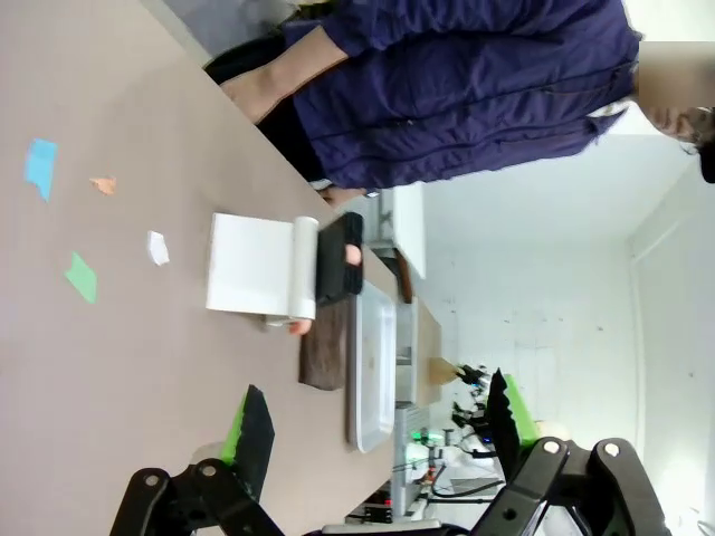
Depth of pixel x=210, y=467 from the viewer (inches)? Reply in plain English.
The camera is 3.7 inches from pixel x=210, y=467.
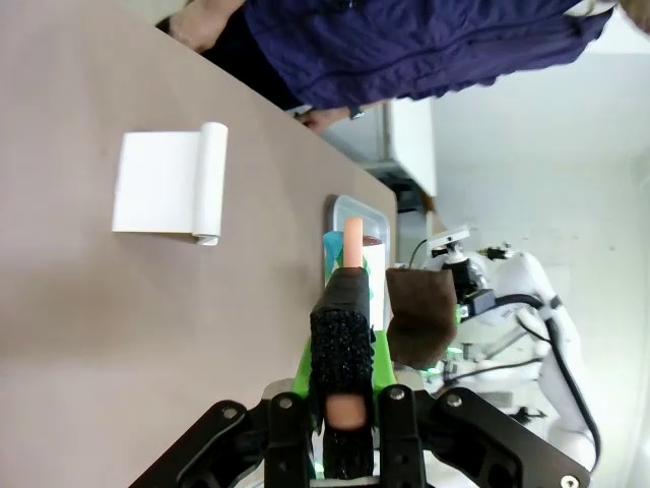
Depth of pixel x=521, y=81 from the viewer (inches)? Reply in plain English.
The camera is 88.9 inches from pixel x=521, y=81.
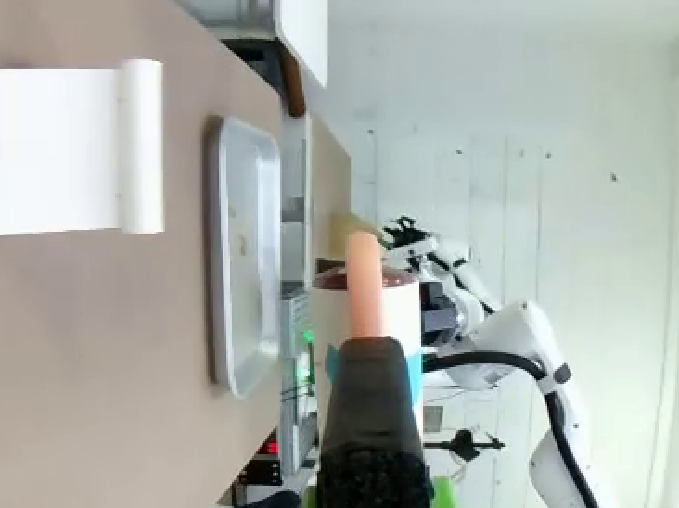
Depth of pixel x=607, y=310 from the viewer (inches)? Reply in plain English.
The camera is 133.7 inches from pixel x=607, y=310.
